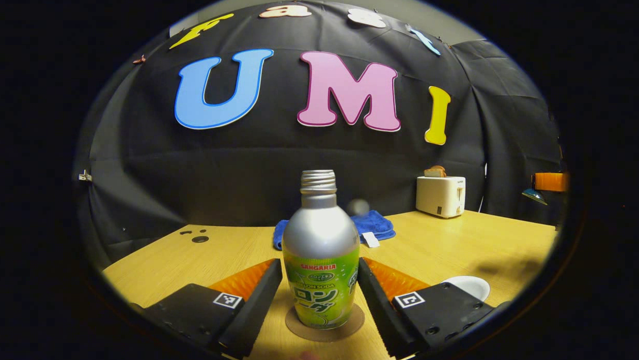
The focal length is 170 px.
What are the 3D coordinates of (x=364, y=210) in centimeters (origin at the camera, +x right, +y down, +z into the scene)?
(15.6, 11.7, 55.3)

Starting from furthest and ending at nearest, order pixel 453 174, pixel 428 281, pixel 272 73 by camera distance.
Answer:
pixel 453 174
pixel 272 73
pixel 428 281

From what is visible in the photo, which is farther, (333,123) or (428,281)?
(333,123)

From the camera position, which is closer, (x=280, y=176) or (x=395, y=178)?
(x=280, y=176)

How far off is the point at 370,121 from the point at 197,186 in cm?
57.5

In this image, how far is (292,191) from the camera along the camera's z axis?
473mm

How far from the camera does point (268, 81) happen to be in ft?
1.229

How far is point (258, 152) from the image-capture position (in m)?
0.423

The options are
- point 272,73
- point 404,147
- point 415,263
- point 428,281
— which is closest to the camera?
point 428,281

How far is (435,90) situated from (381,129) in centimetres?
42.5

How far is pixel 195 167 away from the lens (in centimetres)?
38.8

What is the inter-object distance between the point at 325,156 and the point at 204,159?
1.157 feet

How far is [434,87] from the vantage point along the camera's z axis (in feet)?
1.628

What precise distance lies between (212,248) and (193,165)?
10.56 inches

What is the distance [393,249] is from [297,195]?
0.306 metres

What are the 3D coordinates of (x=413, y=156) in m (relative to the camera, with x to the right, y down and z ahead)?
(0.353, -0.101, 0.555)

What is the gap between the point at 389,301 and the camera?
6.4cm

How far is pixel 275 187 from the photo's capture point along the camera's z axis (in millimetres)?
459

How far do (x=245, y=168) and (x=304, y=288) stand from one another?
398mm

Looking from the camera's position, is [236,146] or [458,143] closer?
[236,146]

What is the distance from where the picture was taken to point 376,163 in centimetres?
52.0

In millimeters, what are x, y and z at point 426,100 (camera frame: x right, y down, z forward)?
(438, -381, 507)

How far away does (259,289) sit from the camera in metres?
0.082
